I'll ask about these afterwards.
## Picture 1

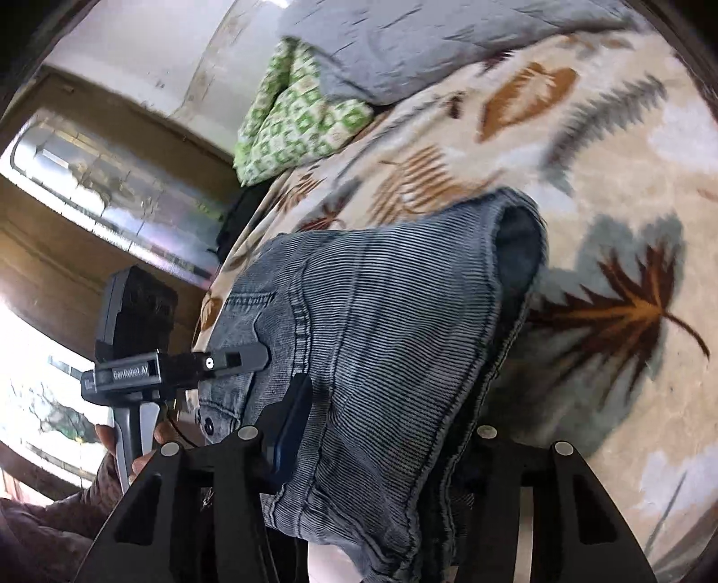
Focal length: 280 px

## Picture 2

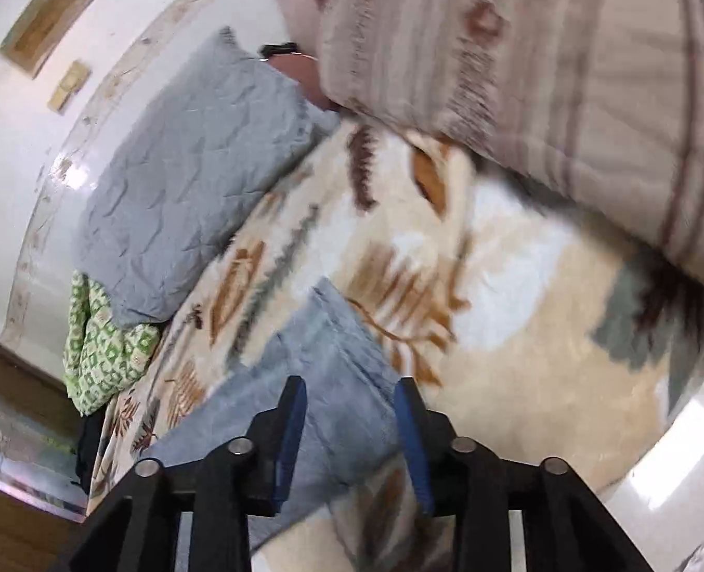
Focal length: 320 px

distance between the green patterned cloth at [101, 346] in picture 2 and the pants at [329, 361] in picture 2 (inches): 26.7
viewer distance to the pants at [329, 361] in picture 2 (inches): 8.7
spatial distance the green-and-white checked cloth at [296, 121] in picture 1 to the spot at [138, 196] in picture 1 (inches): 30.3
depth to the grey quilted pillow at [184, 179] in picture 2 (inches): 21.0
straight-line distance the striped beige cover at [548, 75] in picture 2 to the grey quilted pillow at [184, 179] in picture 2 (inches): 23.6
